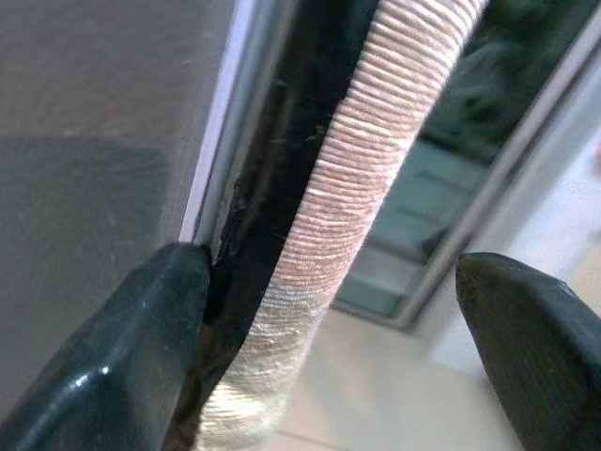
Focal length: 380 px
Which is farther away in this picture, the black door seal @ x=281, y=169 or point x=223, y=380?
point x=223, y=380
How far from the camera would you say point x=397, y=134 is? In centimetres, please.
around 7.7 centimetres
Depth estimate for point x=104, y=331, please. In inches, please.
around 2.4 inches
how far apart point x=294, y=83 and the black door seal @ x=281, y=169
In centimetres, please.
around 1.7 centimetres
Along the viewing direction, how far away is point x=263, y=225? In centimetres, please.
around 8.4 centimetres
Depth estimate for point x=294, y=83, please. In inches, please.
around 2.8 inches
